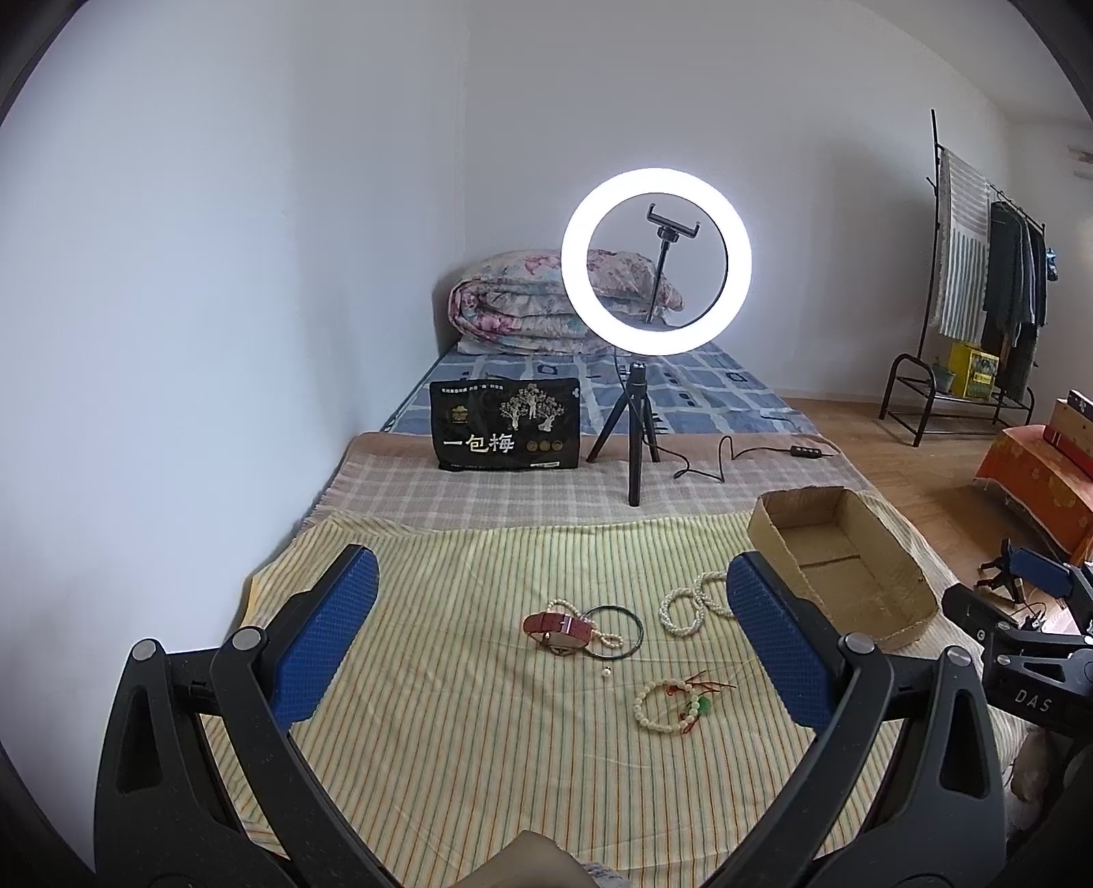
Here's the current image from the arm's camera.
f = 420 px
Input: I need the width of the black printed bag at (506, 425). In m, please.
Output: 0.146 m.
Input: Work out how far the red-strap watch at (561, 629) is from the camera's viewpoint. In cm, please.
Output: 34.1 cm.
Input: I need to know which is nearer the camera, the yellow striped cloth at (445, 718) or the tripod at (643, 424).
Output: The yellow striped cloth.
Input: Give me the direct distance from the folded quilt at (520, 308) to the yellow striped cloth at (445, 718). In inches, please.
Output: 45.5 in.
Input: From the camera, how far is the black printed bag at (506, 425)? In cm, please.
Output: 65.5 cm.
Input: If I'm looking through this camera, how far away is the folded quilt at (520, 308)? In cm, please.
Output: 126.6 cm.
